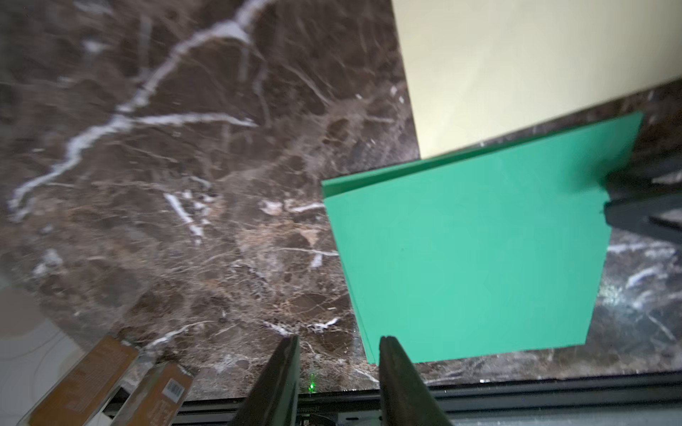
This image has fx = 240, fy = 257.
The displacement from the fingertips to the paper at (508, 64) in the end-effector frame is nine centimetres right, ten centimetres up and eight centimetres forward.
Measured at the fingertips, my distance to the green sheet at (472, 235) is thirteen centimetres.
